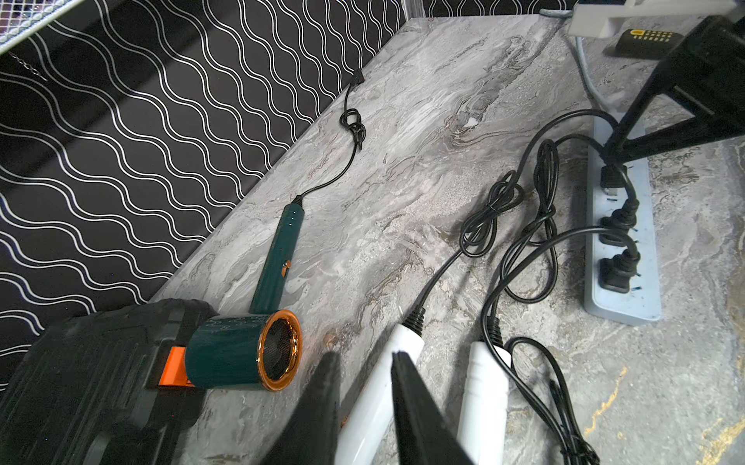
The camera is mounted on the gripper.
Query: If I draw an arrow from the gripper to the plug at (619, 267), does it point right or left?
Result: right
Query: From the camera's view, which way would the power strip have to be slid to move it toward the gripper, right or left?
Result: left
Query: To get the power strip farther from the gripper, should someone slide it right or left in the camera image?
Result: right
